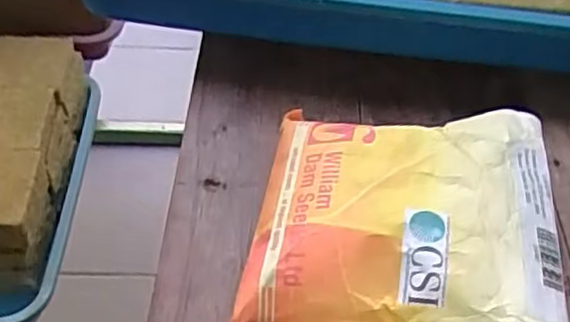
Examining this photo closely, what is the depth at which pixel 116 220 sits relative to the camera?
1.339 metres

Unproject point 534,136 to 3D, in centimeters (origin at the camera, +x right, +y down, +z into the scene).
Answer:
(11.5, -1.1, 30.7)

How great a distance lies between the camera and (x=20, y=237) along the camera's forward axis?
57.0cm

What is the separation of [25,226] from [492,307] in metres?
0.423

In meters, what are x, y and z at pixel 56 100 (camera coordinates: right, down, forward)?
(-0.210, -0.056, 0.662)

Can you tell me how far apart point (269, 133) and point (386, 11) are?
83 millimetres

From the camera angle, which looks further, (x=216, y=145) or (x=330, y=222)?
(x=216, y=145)

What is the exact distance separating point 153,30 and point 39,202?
0.906 metres

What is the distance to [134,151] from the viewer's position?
1.340m

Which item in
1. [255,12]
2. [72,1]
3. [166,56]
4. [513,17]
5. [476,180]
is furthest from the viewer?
[166,56]

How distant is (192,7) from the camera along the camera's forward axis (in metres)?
0.364

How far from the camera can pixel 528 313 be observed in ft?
0.793

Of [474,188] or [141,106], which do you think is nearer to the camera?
[474,188]

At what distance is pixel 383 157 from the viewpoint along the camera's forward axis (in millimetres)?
284

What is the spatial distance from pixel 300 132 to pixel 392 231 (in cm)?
7.2

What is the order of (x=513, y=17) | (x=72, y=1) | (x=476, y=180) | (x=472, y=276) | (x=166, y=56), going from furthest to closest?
(x=166, y=56) > (x=72, y=1) > (x=513, y=17) > (x=476, y=180) > (x=472, y=276)

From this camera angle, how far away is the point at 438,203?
0.267 metres

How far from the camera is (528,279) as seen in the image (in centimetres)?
25.2

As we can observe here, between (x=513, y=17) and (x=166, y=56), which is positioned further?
(x=166, y=56)

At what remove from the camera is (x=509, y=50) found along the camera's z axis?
0.349 m

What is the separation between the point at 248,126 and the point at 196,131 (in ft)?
0.086

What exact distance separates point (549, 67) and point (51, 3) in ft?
1.903

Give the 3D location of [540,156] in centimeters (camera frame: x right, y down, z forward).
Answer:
(11.4, -0.2, 29.8)
